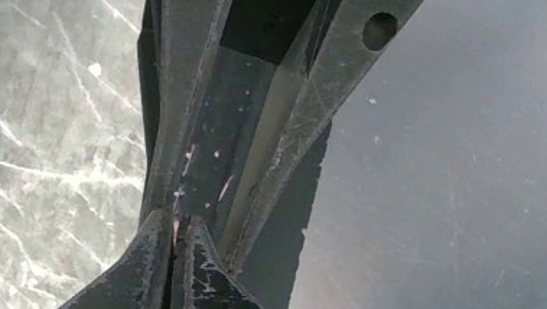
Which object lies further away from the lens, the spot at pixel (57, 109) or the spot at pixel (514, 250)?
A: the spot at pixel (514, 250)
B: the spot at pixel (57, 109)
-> A
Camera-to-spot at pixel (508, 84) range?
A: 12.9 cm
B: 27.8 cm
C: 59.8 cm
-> C
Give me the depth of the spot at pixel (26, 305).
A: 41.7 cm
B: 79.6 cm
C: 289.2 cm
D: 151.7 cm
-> A
